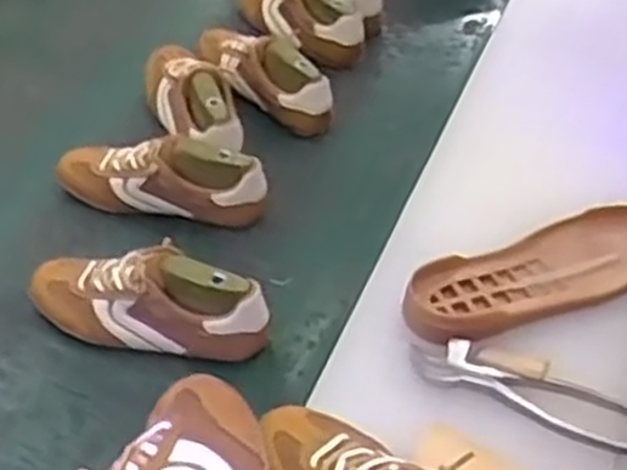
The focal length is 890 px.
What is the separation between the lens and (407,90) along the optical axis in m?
1.160

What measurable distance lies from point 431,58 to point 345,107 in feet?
0.543

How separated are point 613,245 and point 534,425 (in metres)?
0.214

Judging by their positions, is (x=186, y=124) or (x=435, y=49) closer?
(x=186, y=124)

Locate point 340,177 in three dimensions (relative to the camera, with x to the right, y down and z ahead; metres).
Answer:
(0.030, -0.067, 1.062)

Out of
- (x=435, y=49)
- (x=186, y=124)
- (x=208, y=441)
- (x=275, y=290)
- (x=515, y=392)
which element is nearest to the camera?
(x=208, y=441)

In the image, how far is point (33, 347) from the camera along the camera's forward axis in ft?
2.762

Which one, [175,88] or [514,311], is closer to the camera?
[514,311]

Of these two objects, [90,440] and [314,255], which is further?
[314,255]

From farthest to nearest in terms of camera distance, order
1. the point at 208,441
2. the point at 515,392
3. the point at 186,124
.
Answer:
the point at 186,124
the point at 515,392
the point at 208,441

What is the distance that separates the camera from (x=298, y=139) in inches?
42.82

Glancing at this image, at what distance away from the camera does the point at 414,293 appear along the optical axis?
79.8cm

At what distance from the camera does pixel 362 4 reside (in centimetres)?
122.0

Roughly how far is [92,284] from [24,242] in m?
0.178

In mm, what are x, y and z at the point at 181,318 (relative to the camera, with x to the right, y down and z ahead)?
(-122, 77, 810)

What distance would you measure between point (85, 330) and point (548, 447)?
0.429 meters

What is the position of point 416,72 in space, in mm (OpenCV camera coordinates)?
(130, -211, 1185)

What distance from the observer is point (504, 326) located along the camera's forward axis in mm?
788

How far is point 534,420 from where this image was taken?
73.5 cm

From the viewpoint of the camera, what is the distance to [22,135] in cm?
112.7

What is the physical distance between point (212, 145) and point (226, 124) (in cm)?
6.9

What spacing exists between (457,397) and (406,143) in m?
0.436

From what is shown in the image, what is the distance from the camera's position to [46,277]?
868mm
